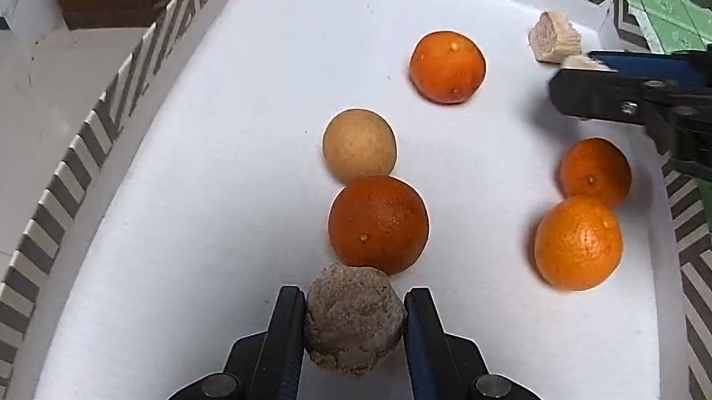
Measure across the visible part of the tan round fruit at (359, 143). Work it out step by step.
True span ≈ 2.5 cm
Endpoints: (322, 153), (394, 135)
Span in the image = √((394 - 322)² + (153 - 135)²) = 74 px
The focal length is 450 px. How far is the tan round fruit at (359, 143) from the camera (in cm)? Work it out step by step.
Depth = focal length · true span / span in the image = 450 · 2.5 / 74 = 15.2 cm
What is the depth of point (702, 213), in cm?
13.7
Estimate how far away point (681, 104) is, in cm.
10.7
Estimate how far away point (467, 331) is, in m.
0.142
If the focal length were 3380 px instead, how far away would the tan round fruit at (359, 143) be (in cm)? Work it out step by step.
Depth = focal length · true span / span in the image = 3380 · 2.5 / 74 = 114.2 cm
